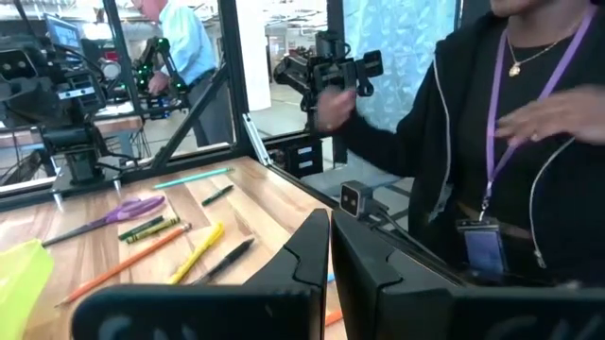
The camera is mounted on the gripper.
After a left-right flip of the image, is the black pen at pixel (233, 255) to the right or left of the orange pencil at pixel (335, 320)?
right
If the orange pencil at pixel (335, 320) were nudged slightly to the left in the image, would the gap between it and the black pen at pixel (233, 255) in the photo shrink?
yes
